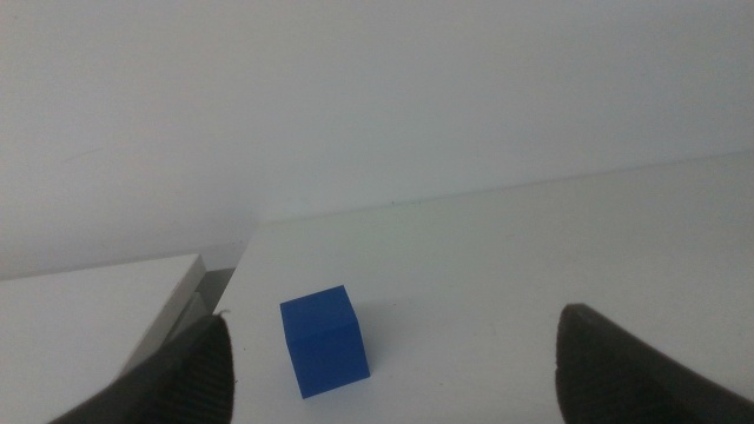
Question: I'm curious how wide the blue cube is. Report lengths in cm. A rough figure will do. Number only.
Answer: 5

Question: Let me know the depth of the grey-white ledge. Report lengths in cm. A rough figure will do. Number only.
Answer: 55

Question: Quick one: depth of the blue cube? Report lengths in cm. A rough figure will do. Number only.
Answer: 36

